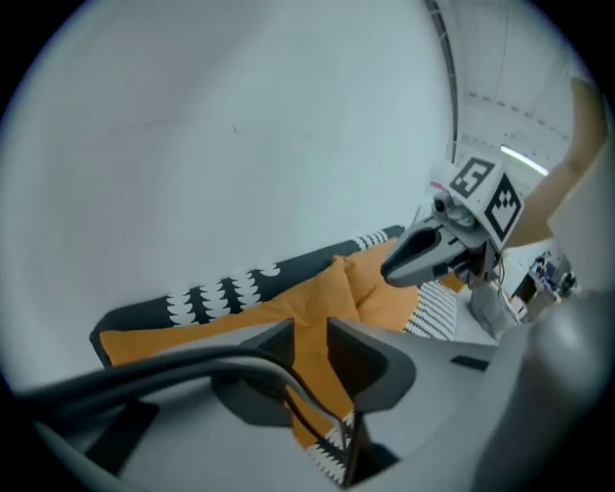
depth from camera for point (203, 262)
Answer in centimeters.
23.5
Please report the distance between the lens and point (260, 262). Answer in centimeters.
32.7
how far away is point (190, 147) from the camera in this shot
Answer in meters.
0.144
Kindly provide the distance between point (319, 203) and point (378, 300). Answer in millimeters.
317
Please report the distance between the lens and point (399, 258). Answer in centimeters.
19.6
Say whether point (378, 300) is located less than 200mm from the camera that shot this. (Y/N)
N.
